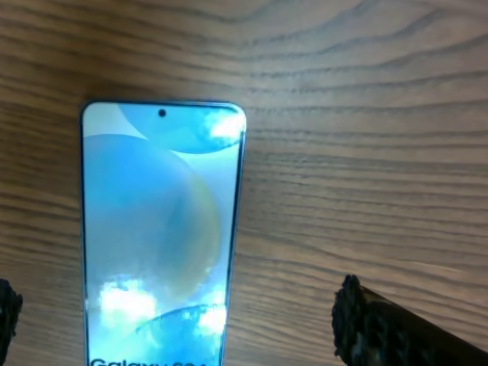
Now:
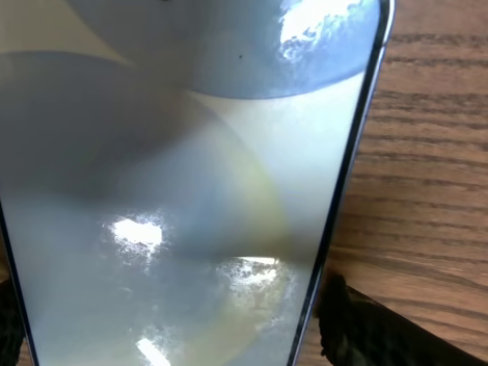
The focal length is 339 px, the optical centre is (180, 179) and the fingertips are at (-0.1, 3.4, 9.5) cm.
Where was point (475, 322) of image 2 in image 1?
[327, 275]
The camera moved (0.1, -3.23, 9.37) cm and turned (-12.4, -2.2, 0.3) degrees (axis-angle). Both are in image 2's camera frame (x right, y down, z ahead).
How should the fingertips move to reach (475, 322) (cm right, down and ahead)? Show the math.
In image 1: (327, 275)
Lens distortion: small
With the camera's turn undone = (327, 275) rotated by (12.4, 2.2, -0.3) degrees = (337, 199)
Shift in x = 337 - 475 = -138 px
Pixels from centre = 337 - 180 = 157 px
Depth = (focal length × move right - pixels from centre × move ahead) / shift = (339 × 0.1 - 157 × 9.37) / (-138) = (33.9 - 1471.09) / (-138) = -1437.19 / (-138) = 10.4 cm
Right of the camera ≈ 9.2 cm
Down from the camera ≈ 4.5 cm
From the fingertips = (right, down, depth) - fingertips = (9.2, 4.5, 10.4) - (-0.1, 3.4, 9.5) = (9.3, 1.1, 0.9) cm
Would the fingertips close on that exact spot? no
